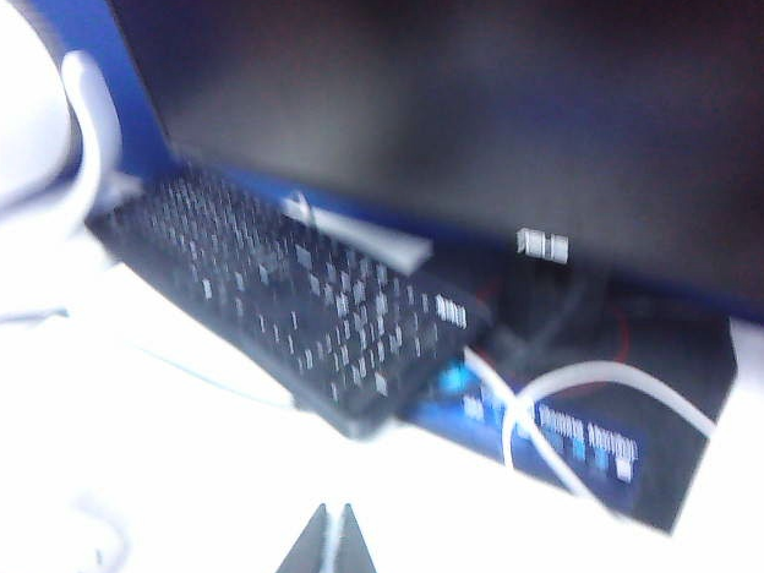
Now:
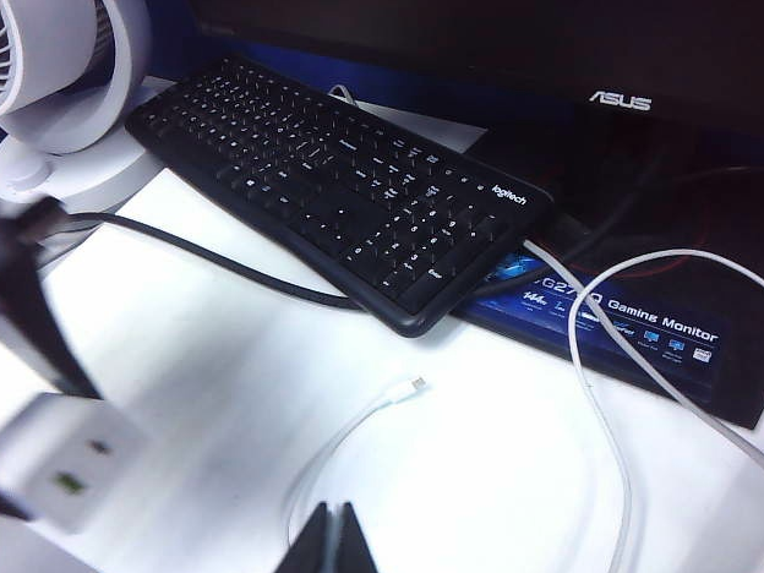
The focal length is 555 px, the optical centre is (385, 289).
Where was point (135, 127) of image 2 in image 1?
[98, 229]
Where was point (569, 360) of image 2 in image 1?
[501, 462]
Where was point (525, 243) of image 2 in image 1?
[465, 349]
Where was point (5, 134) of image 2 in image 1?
out of view
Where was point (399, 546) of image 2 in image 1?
out of view
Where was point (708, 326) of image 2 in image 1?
[629, 435]
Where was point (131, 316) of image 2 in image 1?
[75, 415]
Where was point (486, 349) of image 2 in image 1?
[428, 454]
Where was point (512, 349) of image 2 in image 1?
[452, 454]
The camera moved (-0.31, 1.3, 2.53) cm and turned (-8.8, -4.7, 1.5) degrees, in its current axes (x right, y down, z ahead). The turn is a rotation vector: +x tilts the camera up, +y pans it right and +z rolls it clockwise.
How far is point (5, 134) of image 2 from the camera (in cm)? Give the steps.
Match in image 1: out of view, so can't triangulate
Estimated depth: about 66.8 cm
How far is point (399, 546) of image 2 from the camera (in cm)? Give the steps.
Match in image 1: out of view, so can't triangulate
Estimated depth: about 30.7 cm
